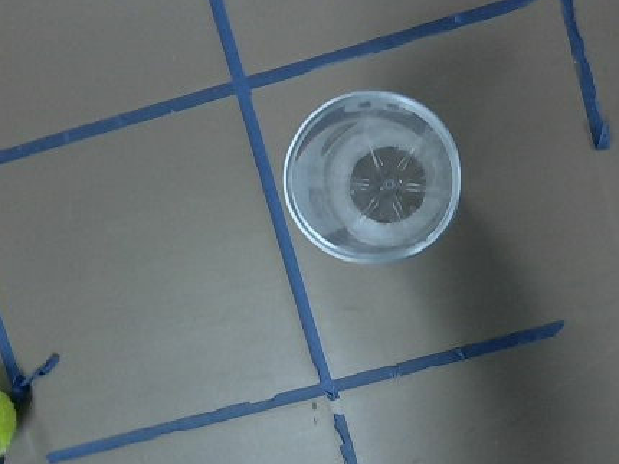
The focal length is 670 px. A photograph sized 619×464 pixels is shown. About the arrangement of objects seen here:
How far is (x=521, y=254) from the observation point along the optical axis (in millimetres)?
484

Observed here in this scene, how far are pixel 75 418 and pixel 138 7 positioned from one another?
322 millimetres

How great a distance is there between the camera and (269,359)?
0.517m

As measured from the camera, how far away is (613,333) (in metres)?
0.479

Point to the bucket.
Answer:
(372,175)

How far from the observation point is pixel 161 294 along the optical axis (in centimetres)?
52.5

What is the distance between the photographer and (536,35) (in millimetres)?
472

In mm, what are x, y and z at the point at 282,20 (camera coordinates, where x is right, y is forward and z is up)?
(-19, 497, 155)

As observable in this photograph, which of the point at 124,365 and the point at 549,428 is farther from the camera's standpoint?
the point at 124,365

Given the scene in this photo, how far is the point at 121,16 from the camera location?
1.686 feet

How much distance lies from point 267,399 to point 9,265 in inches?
8.94

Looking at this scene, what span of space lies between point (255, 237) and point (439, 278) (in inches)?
5.64

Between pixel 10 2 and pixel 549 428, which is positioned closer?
pixel 549 428

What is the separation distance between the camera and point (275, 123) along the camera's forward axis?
0.503 metres

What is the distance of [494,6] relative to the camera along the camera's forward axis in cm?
47.5

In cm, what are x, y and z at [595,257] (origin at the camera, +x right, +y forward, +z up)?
(21.1, 47.7, -1.9)

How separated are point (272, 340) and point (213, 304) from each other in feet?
0.175
